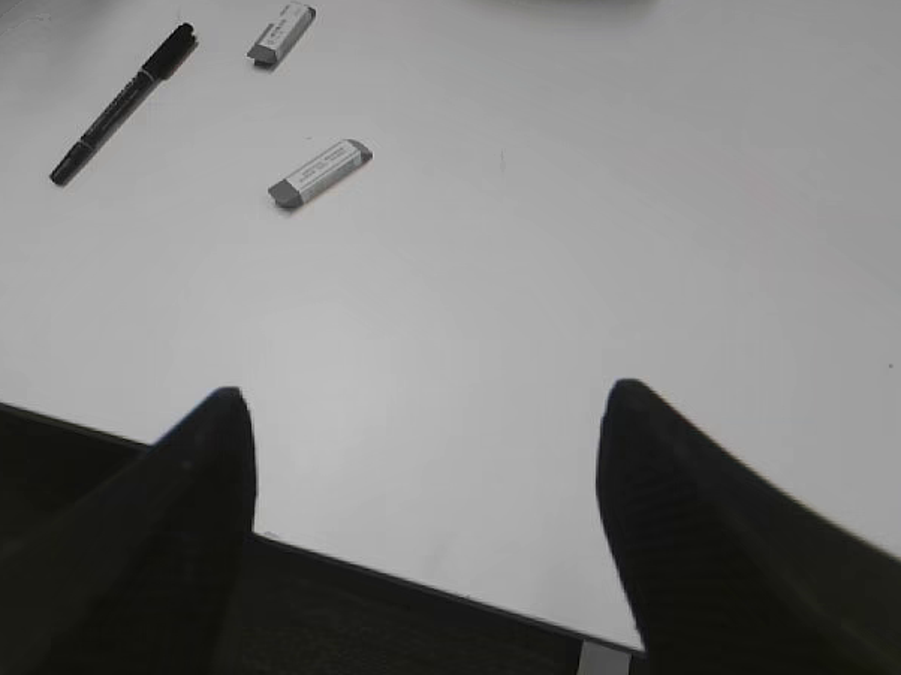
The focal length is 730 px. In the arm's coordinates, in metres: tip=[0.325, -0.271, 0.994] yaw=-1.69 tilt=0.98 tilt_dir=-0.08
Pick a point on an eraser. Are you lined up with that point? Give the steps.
Eraser: pixel (349, 154)
Going straight down, the gripper lands at: (451, 624)
Offset right in the picture: about -0.051 m
Offset up in the picture: about 0.247 m
Picture right, in the arm's axes = (cos(yaw), sin(yaw)) = (cos(-1.69), sin(-1.69)) = (-0.119, -0.993)
Picture up, in the arm's axes = (-sin(yaw), cos(yaw)) = (0.993, -0.119)
Move = offset right * picture right + offset up * picture up = -0.051 * (-0.119, -0.993) + 0.247 * (0.993, -0.119) = (0.251, 0.021) m
Target = tip + move = (0.325, -0.271) + (0.251, 0.021) = (0.576, -0.250) m
Length of the move = sqrt(0.251^2 + 0.021^2) = 0.252 m
Lined up (within 0.02 m)? 0.252 >= 0.02, so no
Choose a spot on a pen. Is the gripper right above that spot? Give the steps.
Pen: pixel (169, 54)
Going straight down, the gripper lands at: (451, 624)
Offset right in the picture: about -0.168 m
Offset up in the picture: about 0.333 m
Picture right, in the arm's axes = (cos(yaw), sin(yaw)) = (cos(-1.69), sin(-1.69)) = (-0.119, -0.993)
Picture up, in the arm's axes = (-sin(yaw), cos(yaw)) = (0.993, -0.119)
Move = offset right * picture right + offset up * picture up = -0.168 * (-0.119, -0.993) + 0.333 * (0.993, -0.119) = (0.351, 0.127) m
Target = tip + move = (0.325, -0.271) + (0.351, 0.127) = (0.676, -0.144) m
Length of the move = sqrt(0.351^2 + 0.127^2) = 0.373 m
Lined up (within 0.02 m)? 0.373 >= 0.02, so no
